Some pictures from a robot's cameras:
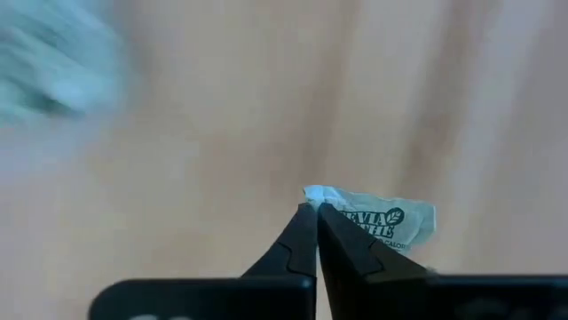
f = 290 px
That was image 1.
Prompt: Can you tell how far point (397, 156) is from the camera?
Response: 145 mm from the camera.

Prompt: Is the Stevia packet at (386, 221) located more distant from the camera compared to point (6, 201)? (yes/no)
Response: no

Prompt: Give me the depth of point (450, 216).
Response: About 150 mm from the camera.

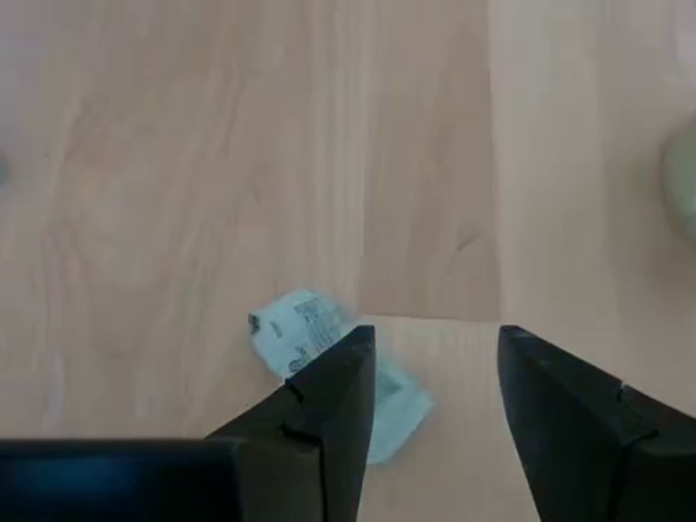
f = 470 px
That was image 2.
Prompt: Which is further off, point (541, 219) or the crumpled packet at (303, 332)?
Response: Point (541, 219), it's more distant.

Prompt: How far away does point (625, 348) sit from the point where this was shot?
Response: Its depth is about 155 mm.

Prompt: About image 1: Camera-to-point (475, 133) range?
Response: 143 mm.

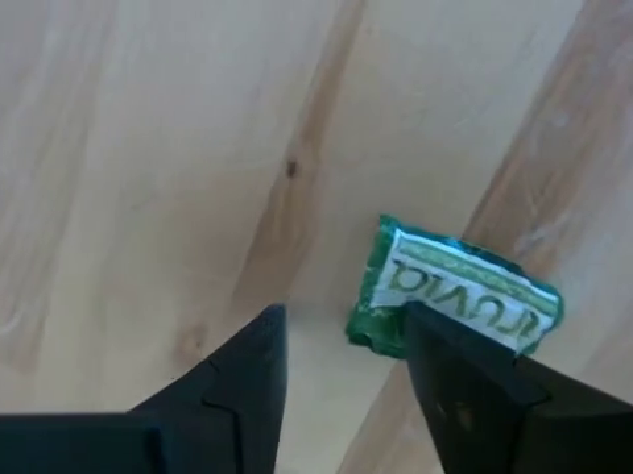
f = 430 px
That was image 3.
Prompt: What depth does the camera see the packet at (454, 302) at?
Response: 102 mm from the camera.

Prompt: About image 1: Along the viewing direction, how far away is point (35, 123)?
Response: Point (35, 123) sits about 144 mm away.

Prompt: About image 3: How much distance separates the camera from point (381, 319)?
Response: Looks like 107 mm.

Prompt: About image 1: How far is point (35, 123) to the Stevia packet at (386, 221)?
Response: Just about 175 mm.

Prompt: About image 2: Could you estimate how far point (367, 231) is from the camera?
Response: I'd say 156 mm.

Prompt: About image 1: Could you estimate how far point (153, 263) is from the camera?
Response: It's about 158 mm away.

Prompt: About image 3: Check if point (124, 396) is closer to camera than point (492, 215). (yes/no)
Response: no

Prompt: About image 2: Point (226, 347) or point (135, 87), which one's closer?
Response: That's point (226, 347).

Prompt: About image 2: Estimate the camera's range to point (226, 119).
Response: The depth is 162 mm.

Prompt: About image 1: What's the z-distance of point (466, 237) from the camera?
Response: Roughly 152 mm from the viewpoint.

